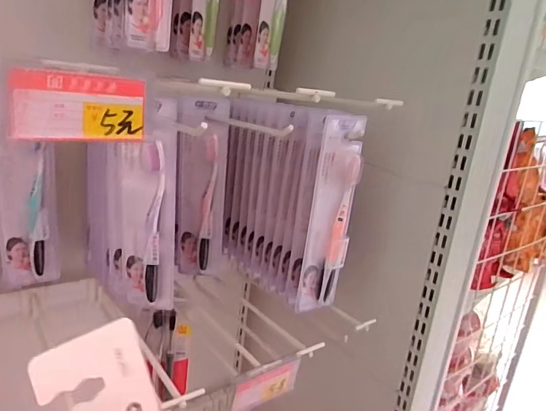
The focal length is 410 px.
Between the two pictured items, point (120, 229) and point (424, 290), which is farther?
point (424, 290)

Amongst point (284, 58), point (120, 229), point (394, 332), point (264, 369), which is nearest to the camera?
point (264, 369)

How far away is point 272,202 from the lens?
52.4 centimetres

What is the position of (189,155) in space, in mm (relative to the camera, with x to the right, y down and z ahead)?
(-105, -62, 520)

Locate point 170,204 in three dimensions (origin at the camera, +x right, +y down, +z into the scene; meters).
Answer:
(-0.108, -0.001, 0.440)

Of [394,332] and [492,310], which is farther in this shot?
[492,310]

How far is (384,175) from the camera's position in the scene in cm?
61.7

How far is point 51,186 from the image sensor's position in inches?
18.86

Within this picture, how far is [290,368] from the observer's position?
0.45m

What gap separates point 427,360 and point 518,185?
0.30 meters

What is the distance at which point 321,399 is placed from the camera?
835 mm

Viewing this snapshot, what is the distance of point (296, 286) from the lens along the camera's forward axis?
510 millimetres

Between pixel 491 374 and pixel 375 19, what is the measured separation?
2.287 feet

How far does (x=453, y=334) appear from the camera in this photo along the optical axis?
24.07 inches

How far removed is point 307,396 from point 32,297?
1.870 ft

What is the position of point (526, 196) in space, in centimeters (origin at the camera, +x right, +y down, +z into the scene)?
(40.6, -1.4, 65.0)

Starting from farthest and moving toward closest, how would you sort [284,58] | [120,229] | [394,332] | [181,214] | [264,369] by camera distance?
[284,58] → [394,332] → [181,214] → [120,229] → [264,369]

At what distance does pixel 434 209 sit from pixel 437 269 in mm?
77

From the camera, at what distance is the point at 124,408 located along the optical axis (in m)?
0.19

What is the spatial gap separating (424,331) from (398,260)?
0.10 metres

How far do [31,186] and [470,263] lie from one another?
22.39 inches

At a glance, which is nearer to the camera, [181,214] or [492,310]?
[181,214]

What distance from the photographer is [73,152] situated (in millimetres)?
492
